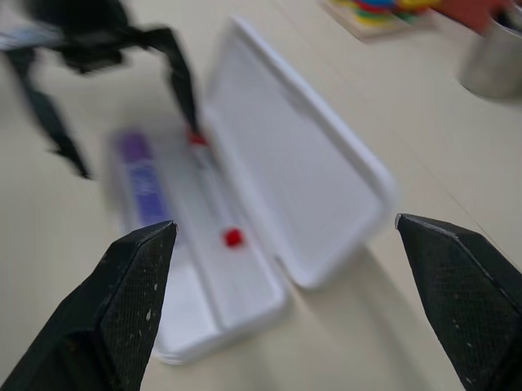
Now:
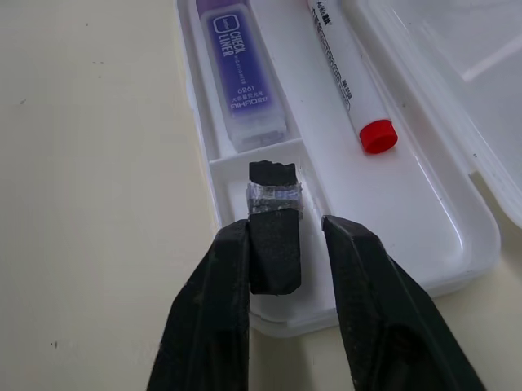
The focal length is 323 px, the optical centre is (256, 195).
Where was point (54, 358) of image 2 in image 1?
out of view
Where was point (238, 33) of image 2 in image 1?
[151, 181]
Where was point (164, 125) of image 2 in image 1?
[104, 237]
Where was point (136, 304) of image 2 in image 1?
hidden
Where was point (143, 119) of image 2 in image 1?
[90, 234]
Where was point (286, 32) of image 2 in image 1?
[183, 173]
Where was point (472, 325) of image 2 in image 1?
[280, 337]
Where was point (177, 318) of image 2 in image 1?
on the gripper
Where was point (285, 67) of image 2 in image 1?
[181, 196]
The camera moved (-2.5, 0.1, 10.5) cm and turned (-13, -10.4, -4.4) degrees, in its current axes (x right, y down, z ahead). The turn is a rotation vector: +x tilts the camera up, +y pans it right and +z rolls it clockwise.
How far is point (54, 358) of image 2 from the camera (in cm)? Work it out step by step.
Same point in image 1: out of view, so can't triangulate
Estimated depth ≈ 11.4 cm
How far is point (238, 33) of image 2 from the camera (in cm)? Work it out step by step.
Same point in image 1: (151, 181)
Lens distortion: small
With the camera's turn undone = (151, 181) rotated by (13, 10.4, 4.4) degrees = (214, 102)
Shift in y = 102 - 33 = 69 px
Pixels from centre = 102 - 195 = -93 px
Depth = (focal length * move down - pixels from centre * move ahead) / shift = (323 * 0.1 - (-93) * 10.5) / 69 = (32.3 - (-976.5)) / 69 = 1008.8 / 69 = 14.6 cm
